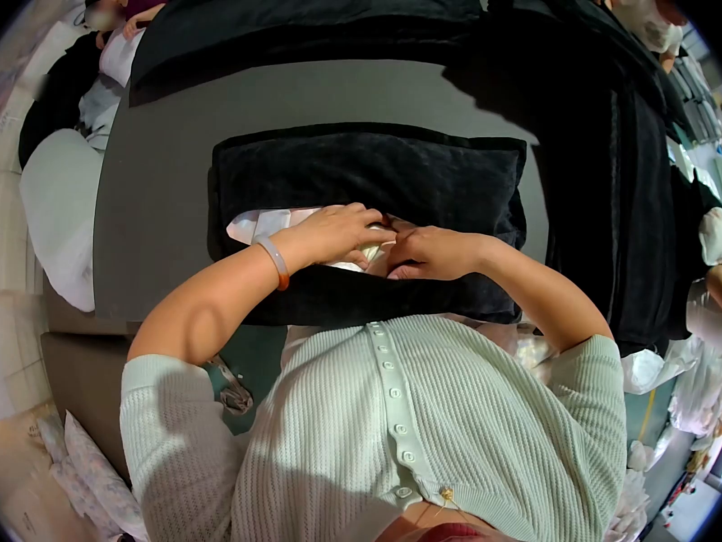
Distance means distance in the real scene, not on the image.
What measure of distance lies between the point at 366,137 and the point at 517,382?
0.372 meters

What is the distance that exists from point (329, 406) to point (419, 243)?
0.624 ft

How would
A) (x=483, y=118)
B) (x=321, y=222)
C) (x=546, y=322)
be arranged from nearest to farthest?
(x=546, y=322), (x=321, y=222), (x=483, y=118)

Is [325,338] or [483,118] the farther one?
[483,118]

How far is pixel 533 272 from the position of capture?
0.259 meters

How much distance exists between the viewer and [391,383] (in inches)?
9.49

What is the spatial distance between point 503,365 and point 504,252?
119mm

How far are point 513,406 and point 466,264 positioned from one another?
5.99 inches

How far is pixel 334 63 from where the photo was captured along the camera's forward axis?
0.506 m

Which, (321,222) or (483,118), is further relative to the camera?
(483,118)

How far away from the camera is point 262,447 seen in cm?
17.6

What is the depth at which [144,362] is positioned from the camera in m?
0.165

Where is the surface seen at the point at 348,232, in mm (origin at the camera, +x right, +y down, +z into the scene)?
(-16, -49, 350)

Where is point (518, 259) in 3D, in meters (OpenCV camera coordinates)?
(0.170, -0.014, 0.265)

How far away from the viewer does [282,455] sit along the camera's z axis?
166 millimetres

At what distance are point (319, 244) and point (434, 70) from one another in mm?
518

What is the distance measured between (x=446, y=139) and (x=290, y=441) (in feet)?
1.546

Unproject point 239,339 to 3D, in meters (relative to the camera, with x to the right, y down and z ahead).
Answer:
(-0.644, 0.358, 1.340)

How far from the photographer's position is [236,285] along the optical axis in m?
0.249

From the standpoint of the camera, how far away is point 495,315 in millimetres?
446

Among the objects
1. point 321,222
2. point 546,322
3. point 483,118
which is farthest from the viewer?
point 483,118

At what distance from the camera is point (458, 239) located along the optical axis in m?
0.288
